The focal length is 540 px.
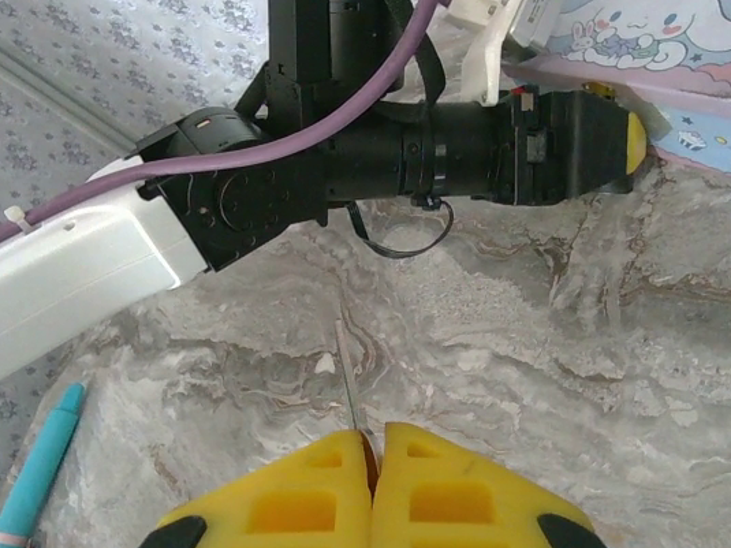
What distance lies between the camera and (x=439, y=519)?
2.92 inches

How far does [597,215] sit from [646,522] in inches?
7.22

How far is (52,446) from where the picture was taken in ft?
2.02

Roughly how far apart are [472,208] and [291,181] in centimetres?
20.0

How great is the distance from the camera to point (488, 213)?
40.7 cm

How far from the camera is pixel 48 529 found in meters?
0.58

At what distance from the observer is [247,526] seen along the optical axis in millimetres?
64

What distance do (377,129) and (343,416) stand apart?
8.79 inches

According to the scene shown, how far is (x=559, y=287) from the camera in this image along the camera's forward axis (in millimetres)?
344

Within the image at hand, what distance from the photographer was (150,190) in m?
0.24

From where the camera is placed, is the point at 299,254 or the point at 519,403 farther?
the point at 299,254

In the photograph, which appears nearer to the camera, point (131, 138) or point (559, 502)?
point (559, 502)

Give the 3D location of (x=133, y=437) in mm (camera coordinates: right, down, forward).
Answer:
(-243, 171, 561)

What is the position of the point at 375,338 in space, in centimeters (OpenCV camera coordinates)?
(0.7, 5.0, 42.0)

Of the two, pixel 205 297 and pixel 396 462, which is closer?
pixel 396 462

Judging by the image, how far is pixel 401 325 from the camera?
16.14 inches

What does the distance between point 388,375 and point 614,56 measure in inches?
10.05

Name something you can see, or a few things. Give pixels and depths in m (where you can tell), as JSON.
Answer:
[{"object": "cartoon tin", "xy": [664, 49], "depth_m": 0.285}, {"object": "thin metal key", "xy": [347, 379]}]
